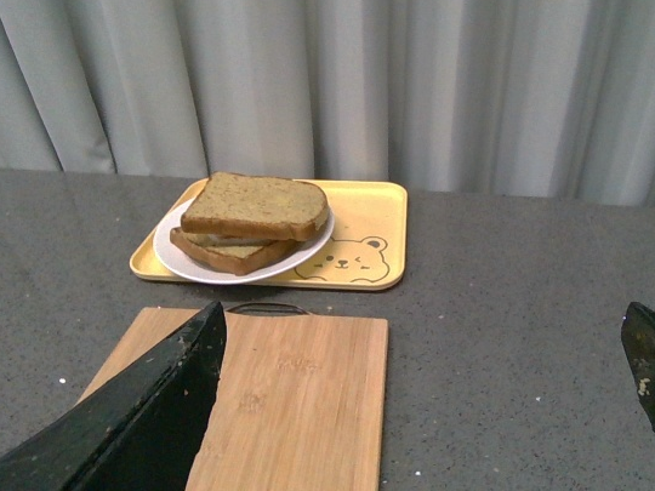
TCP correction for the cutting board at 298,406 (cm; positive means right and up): [-6.6, -24.7]
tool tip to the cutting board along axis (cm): 16.5
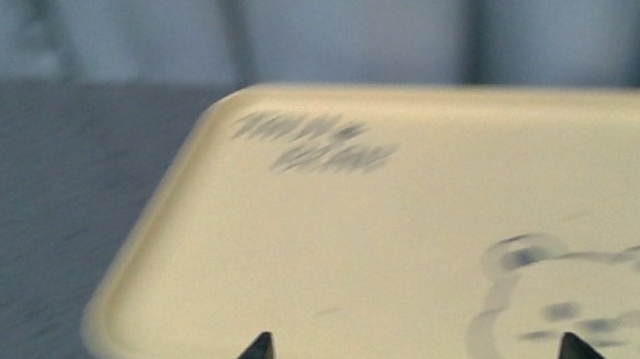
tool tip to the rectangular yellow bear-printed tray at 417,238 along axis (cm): 20.4
